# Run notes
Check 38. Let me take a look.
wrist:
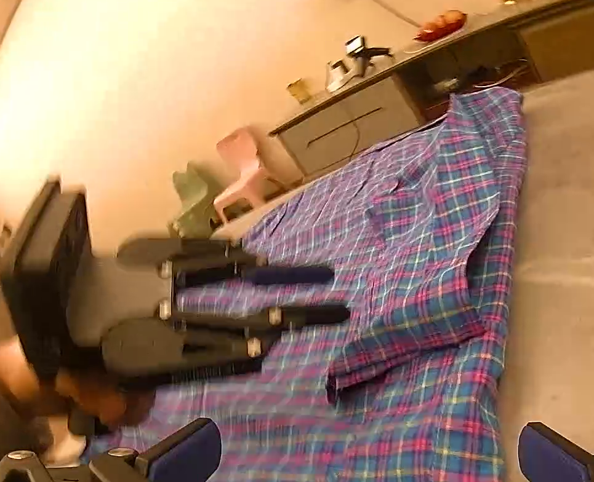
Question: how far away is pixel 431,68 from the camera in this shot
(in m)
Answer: 1.71m.

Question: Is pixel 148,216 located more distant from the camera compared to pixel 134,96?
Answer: Yep.

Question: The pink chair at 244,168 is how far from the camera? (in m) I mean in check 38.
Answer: 2.52m.

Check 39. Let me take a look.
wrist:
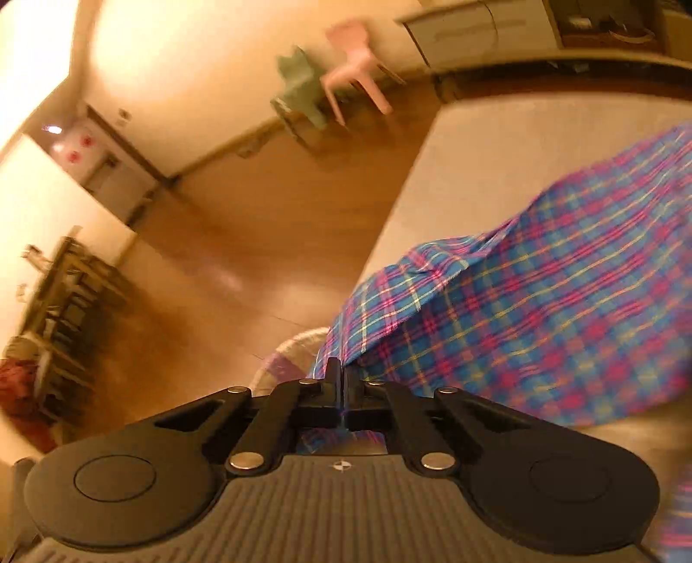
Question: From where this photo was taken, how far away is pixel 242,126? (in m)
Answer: 2.55m.

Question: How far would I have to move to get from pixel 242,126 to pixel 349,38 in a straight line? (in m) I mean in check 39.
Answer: 1.44m.

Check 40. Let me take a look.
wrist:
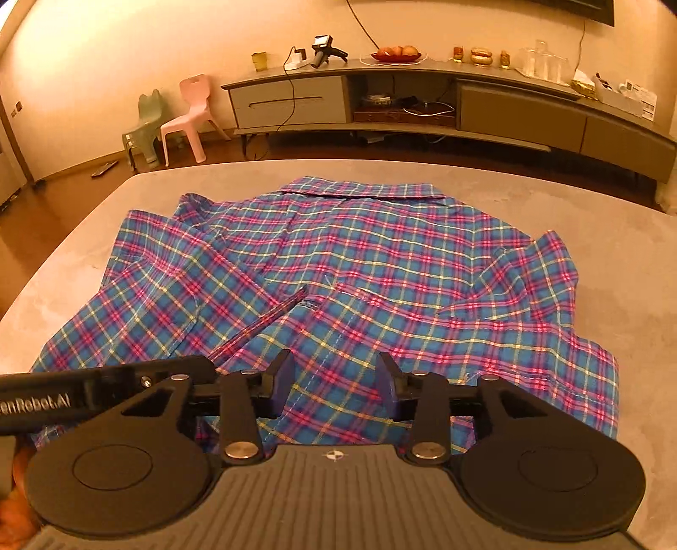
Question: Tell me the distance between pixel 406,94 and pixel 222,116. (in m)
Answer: 1.20m.

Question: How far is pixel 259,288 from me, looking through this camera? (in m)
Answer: 0.26m.

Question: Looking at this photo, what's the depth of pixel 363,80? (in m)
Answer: 1.26m.

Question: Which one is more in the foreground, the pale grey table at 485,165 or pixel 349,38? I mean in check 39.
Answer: The pale grey table at 485,165.

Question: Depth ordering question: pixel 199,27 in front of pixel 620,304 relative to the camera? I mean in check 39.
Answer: Nope.

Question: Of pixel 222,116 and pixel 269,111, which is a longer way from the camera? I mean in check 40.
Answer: Pixel 222,116.

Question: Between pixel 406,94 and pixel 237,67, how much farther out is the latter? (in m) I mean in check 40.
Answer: 0.21m.

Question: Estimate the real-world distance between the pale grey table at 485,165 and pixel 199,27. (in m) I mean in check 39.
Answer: 2.53m.

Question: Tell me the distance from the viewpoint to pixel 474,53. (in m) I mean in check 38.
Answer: 1.60m.

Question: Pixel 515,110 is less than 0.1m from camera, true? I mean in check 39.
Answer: Nope.

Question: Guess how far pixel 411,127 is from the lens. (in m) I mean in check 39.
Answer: 1.35m.

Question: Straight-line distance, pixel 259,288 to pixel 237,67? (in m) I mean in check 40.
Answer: 1.86m.

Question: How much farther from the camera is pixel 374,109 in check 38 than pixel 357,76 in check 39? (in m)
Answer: 0.33m.

